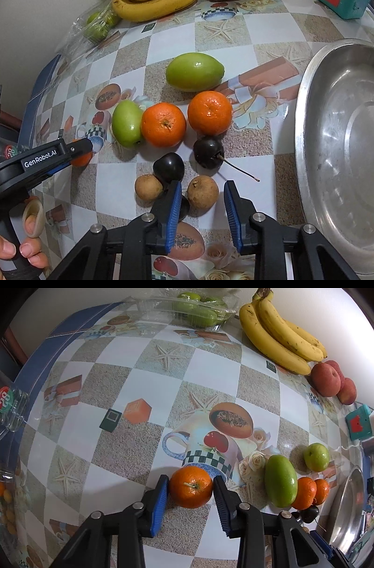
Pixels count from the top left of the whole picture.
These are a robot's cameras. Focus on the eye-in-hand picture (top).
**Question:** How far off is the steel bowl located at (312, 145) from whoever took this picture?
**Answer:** 0.115 m

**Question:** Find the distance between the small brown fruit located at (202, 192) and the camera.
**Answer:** 0.121 m

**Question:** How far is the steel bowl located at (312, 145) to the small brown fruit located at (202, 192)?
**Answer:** 0.095 m

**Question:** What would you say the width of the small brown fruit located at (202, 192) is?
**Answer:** 0.024 m

